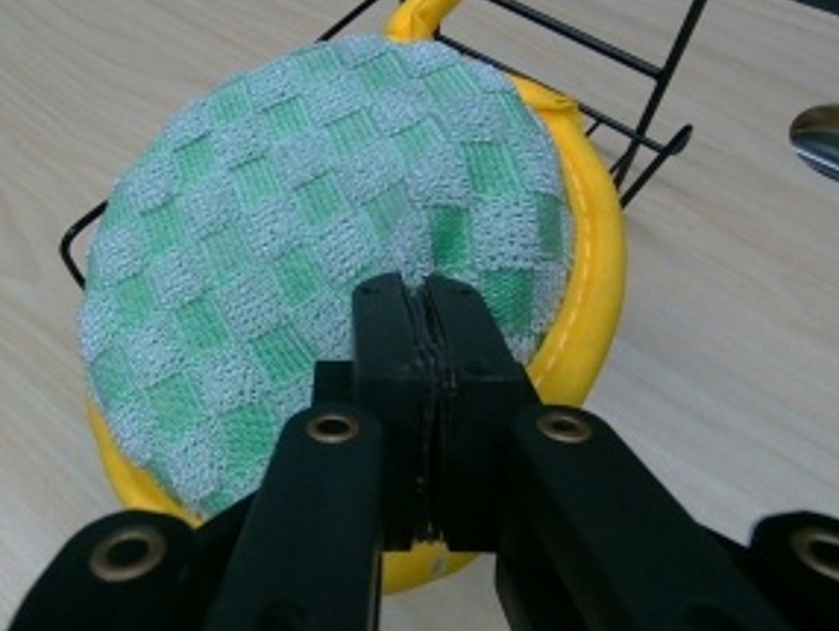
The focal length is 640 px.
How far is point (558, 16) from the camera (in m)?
0.347
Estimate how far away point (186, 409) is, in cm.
11.9
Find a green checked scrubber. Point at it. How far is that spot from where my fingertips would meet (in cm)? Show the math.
Where the fingertips would meet: at (404, 324), depth ≈ 11.2 cm
Green checked scrubber: at (356, 165), depth ≈ 13.0 cm
Forward = object depth - fingertip depth = 13.0 - 11.2 = 1.8 cm
Right of the fingertips ≈ -0.8 cm
Down from the fingertips ≈ -3.1 cm
Distance = √(forward² + right² + down²) = √(1.8² + (-0.8)² + (-3.1)²) = 3.7 cm
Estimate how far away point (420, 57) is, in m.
0.148
